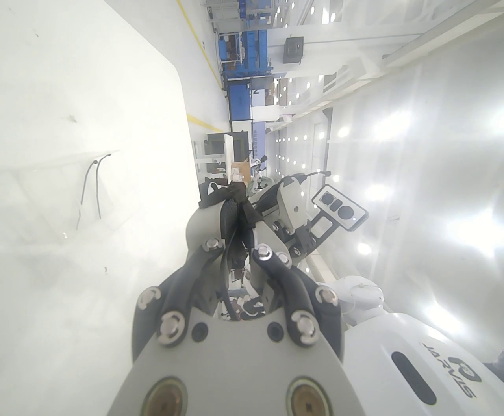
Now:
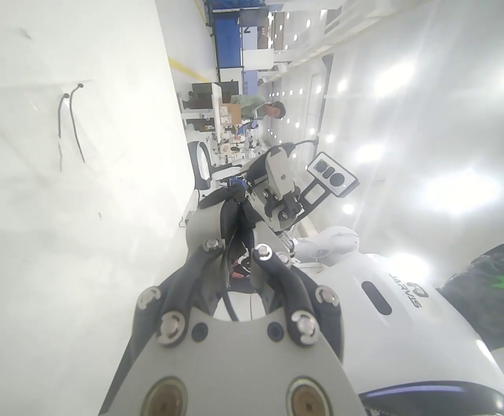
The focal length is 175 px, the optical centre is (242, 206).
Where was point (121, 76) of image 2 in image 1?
[145, 140]
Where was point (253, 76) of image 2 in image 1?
[261, 126]
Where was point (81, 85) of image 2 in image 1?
[109, 154]
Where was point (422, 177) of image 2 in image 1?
[439, 217]
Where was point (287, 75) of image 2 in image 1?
[291, 124]
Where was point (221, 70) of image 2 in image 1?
[233, 122]
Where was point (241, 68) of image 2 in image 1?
[251, 120]
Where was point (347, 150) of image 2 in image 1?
[355, 188]
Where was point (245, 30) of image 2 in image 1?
[254, 92]
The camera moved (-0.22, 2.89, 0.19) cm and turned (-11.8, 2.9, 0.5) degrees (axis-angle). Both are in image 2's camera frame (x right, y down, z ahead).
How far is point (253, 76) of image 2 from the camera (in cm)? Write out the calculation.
In image 1: (261, 126)
Lens distortion: small
Corrected for the turn = (261, 126) rotated by (11.8, -2.9, -0.5) degrees = (253, 77)
Disparity in y = 77 - 76 = 1 px, too small to triangulate
Depth ~ 562.7 cm
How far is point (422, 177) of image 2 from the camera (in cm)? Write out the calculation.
In image 1: (439, 217)
Lens distortion: small
Corrected for the turn = (439, 217) rotated by (11.8, -2.9, -0.5) degrees = (422, 180)
Disparity in y = 180 - 177 = 3 px, too small to triangulate
Depth ~ 336.1 cm
